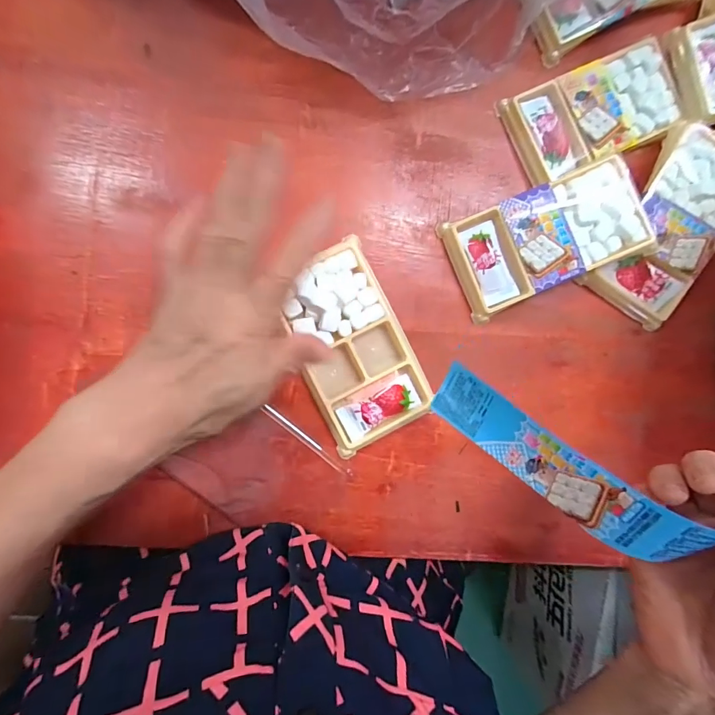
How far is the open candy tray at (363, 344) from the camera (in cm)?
28.8
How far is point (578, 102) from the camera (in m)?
0.30
